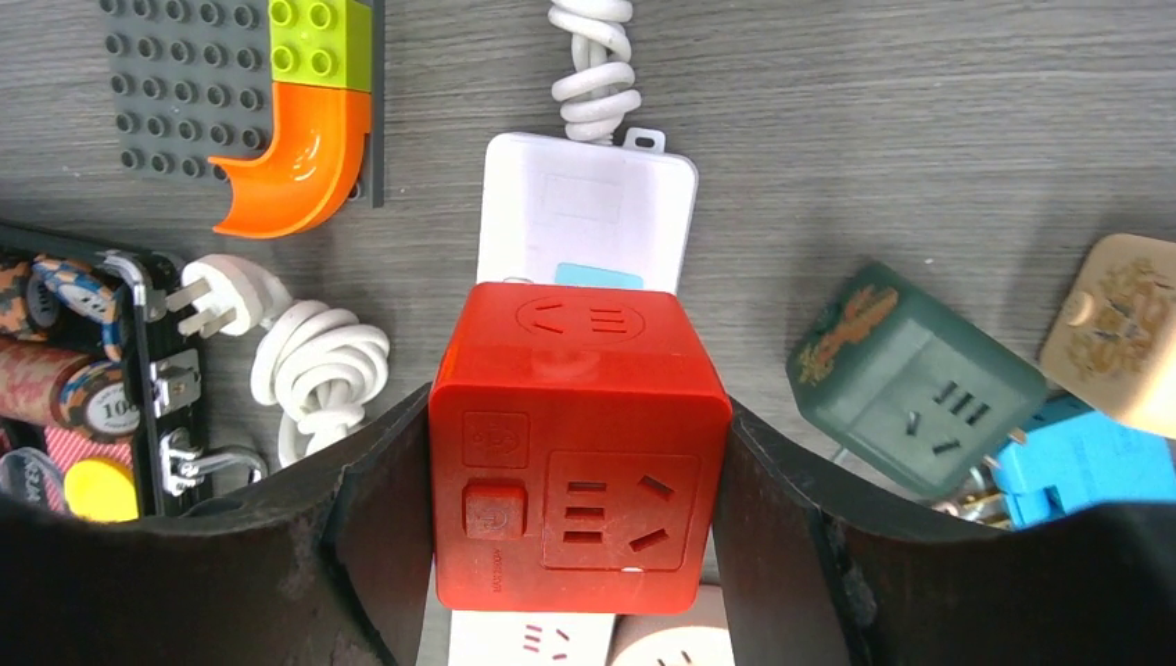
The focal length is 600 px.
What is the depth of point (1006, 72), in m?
0.211
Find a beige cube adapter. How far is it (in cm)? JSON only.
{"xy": [1108, 353], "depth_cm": 19.8}
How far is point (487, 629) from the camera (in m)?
0.291
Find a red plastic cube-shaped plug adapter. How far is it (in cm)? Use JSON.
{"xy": [581, 408], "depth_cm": 11.4}
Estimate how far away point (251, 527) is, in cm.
6.2
